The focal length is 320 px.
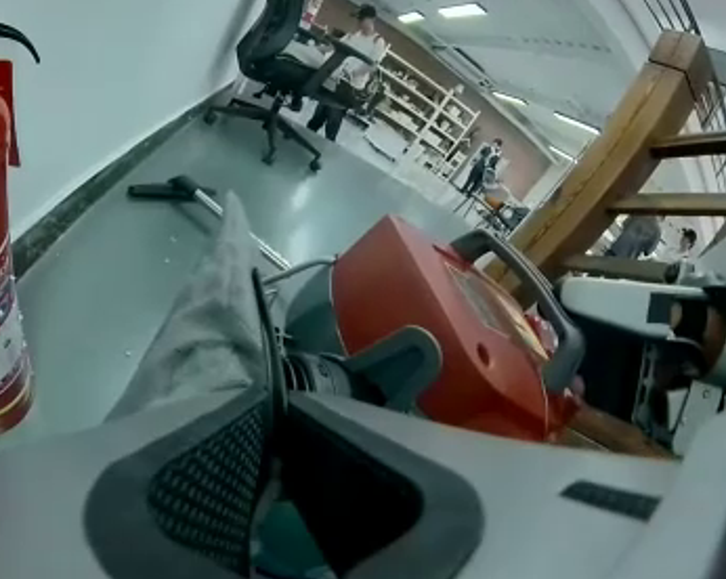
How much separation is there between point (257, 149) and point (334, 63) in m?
0.55

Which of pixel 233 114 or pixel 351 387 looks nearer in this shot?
pixel 351 387

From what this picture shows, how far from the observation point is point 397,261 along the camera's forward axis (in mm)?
195

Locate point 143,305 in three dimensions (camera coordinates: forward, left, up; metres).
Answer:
(0.485, 0.392, -0.041)

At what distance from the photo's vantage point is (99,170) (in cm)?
47.3

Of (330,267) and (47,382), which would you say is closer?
(330,267)

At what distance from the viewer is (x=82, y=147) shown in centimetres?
38.2

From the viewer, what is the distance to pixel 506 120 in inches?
218.11

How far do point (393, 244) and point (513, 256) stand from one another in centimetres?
10.0

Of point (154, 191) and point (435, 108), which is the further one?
point (435, 108)

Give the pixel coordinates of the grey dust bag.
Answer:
[194, 326]

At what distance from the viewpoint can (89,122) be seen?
1.190 feet

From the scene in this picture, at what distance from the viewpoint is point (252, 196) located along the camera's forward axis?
1030 millimetres

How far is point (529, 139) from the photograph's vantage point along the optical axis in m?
5.57

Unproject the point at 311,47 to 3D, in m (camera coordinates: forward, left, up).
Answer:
(1.147, 0.172, 1.069)

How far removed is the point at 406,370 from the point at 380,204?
6.124ft

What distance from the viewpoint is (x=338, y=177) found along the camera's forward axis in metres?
1.82

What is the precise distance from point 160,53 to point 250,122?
122.1cm
